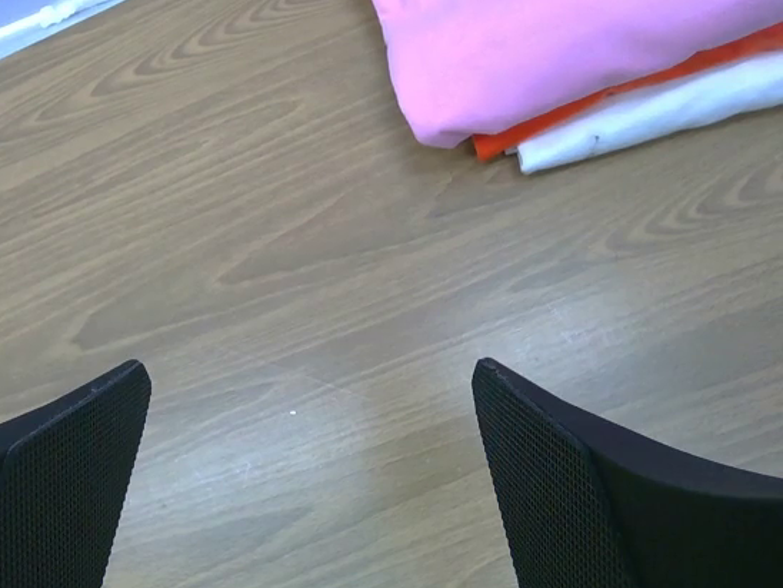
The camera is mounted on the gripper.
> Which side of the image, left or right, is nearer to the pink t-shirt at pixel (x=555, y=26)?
right
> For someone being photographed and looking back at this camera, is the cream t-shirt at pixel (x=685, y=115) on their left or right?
left
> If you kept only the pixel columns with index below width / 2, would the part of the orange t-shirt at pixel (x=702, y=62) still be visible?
no
